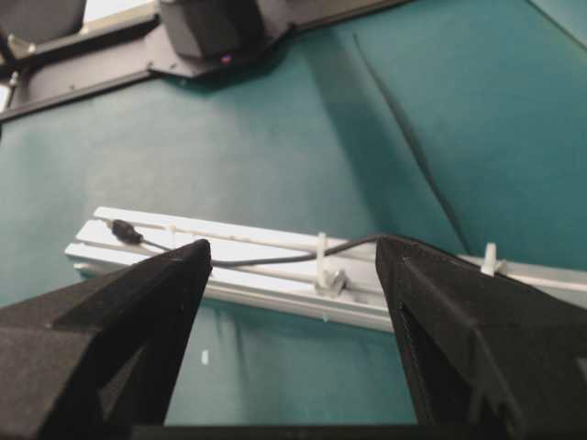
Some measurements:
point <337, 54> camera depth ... 0.732 meters
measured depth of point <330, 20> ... 0.801 meters
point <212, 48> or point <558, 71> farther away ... point <212, 48>
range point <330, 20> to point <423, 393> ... 0.747 meters
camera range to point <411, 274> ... 0.120 meters
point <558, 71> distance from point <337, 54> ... 0.255 meters
